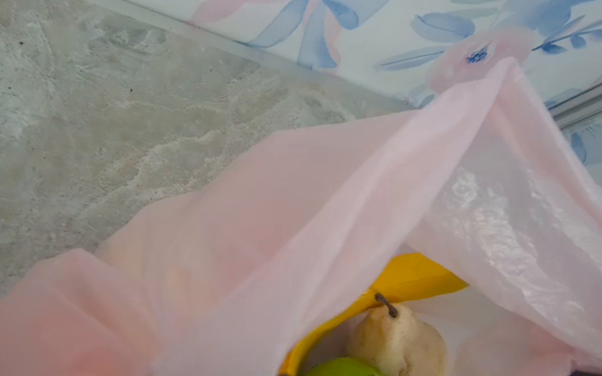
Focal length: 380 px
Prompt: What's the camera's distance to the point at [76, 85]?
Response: 23.6cm

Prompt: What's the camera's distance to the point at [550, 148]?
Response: 16.5cm

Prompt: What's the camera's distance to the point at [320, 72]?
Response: 46.9cm

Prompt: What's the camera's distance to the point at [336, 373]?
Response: 25.3cm

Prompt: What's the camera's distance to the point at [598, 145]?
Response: 67.5cm

